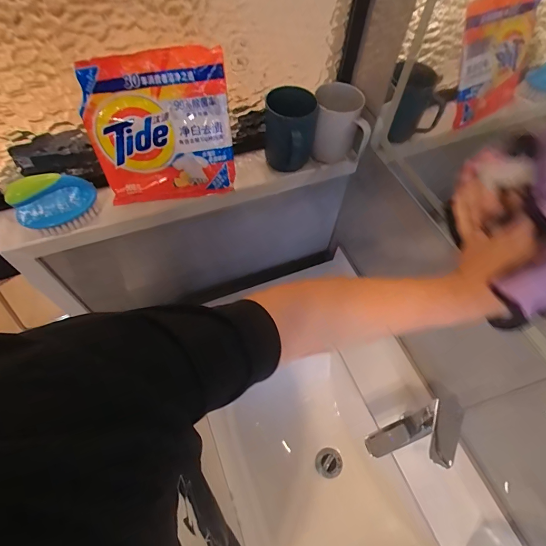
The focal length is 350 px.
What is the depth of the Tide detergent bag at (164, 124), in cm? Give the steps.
Edge pixels: (147, 49), (165, 199)
True size: about 22.4 cm
Size in pixels = sqrt((165 - 147)^2 + (199 - 49)^2) = 151 px
Distance from the camera = focal length * true size / size in pixels = 350 * 22.4 / 151 = 51.9 cm
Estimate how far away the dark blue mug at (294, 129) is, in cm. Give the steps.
Edge pixels: (290, 85), (290, 172)
True size: about 14.7 cm
Size in pixels = 172 - 85 = 87 px
Distance from the camera = focal length * true size / size in pixels = 350 * 14.7 / 87 = 59.1 cm
